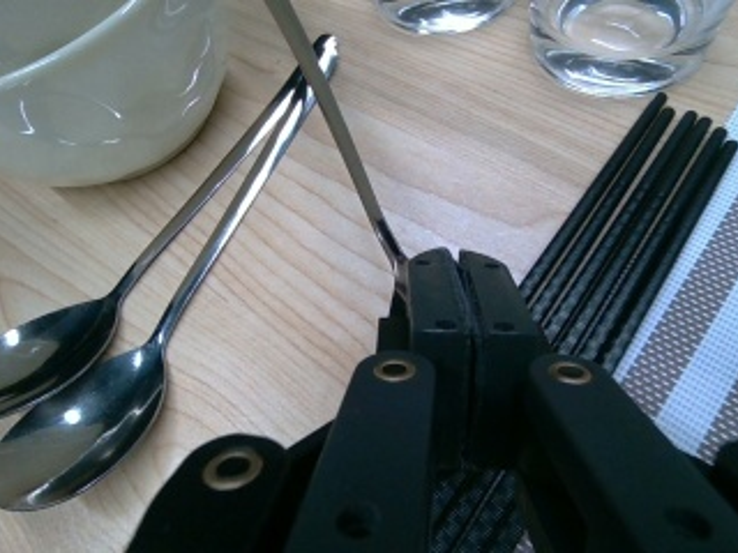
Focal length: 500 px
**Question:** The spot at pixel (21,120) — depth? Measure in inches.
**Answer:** 6 in

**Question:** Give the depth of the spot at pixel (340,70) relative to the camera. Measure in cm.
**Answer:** 21 cm

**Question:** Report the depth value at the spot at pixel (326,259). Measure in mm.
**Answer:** 164 mm

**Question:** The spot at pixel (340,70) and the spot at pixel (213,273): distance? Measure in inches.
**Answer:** 4 in

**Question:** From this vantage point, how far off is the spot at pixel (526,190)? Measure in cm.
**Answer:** 16 cm

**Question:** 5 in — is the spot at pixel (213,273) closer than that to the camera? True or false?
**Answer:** false

